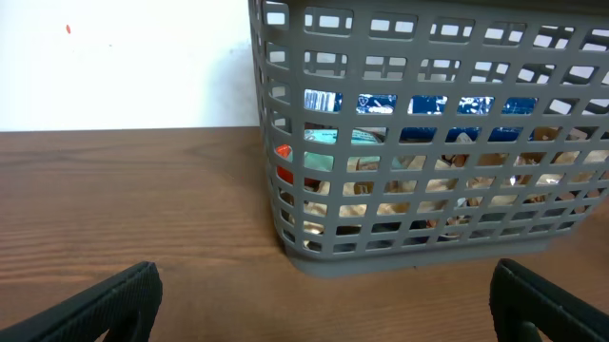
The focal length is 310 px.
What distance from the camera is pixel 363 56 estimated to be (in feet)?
0.574

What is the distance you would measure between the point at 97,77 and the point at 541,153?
2.067 feet

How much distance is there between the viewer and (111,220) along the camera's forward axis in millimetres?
358

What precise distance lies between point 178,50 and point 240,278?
0.413 meters

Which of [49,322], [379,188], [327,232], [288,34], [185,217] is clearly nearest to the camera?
[49,322]

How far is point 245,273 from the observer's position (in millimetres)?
309

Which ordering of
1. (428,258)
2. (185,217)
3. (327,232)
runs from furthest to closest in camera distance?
(185,217), (428,258), (327,232)

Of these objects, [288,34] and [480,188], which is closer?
[288,34]

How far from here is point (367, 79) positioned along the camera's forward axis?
18.4cm

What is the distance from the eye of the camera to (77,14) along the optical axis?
46.8 centimetres

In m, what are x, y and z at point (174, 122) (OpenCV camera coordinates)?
(-0.252, -0.094, 0.588)

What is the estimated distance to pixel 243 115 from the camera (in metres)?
0.614

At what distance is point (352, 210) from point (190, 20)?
43.9 cm

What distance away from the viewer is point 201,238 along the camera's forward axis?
13.58 inches

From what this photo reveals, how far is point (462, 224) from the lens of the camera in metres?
0.291

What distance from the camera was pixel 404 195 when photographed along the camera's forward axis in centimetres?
24.7

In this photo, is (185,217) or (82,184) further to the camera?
(82,184)

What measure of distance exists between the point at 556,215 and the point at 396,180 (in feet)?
0.701

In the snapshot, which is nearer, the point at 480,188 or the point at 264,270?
the point at 480,188

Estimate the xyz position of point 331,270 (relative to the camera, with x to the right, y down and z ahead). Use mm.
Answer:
(25, 97, 304)

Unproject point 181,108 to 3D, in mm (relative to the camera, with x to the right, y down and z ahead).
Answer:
(-234, -118, 577)

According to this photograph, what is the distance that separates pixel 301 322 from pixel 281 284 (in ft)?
0.145

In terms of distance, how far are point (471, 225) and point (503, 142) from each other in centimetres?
9.5
